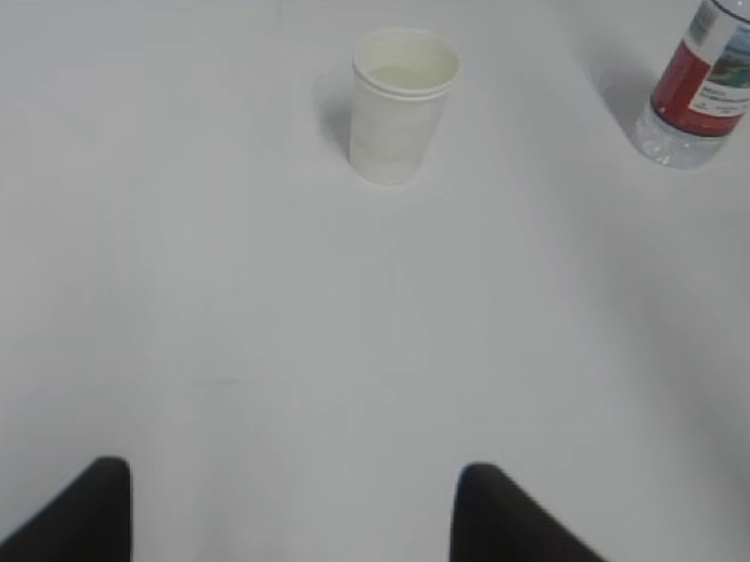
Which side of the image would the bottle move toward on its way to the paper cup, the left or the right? Left
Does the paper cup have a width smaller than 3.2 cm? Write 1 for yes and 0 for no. 0
